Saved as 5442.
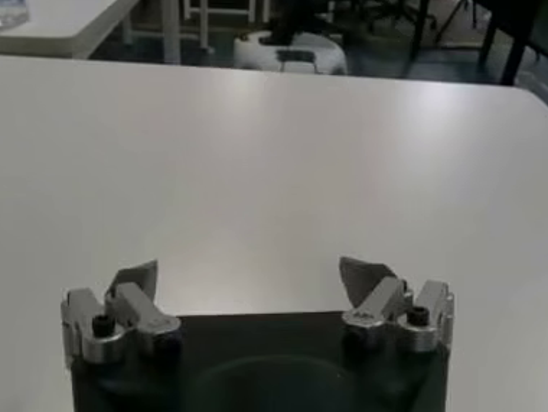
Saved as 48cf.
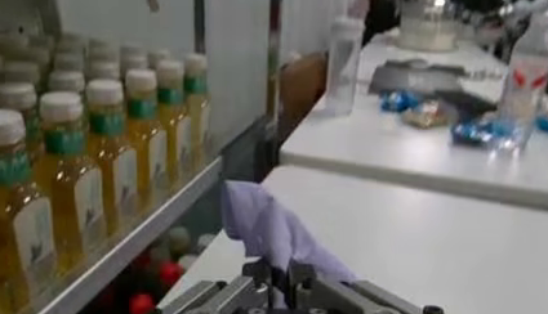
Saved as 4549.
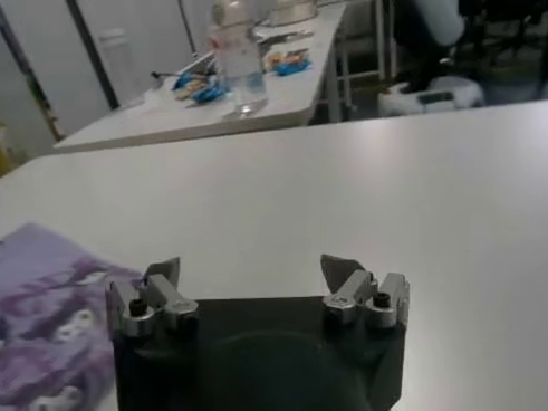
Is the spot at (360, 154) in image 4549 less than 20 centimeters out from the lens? No
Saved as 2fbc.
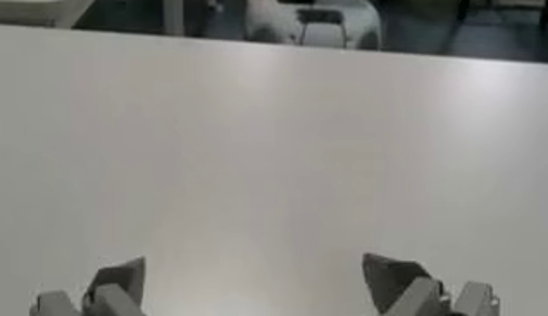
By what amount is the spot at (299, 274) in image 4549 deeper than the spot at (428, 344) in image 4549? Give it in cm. 7.6 centimeters
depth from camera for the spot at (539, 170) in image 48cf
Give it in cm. 67.5 centimeters
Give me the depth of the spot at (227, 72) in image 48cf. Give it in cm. 234.0 centimeters
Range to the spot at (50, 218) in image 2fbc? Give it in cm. 36.0 centimeters
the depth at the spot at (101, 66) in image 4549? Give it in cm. 201.9 centimeters
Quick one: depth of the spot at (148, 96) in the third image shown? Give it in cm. 110.1 centimeters
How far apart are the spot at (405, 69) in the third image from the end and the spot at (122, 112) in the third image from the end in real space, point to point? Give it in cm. 109.8 centimeters
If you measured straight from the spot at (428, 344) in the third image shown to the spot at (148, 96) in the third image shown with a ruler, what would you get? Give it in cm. 107.3 centimeters
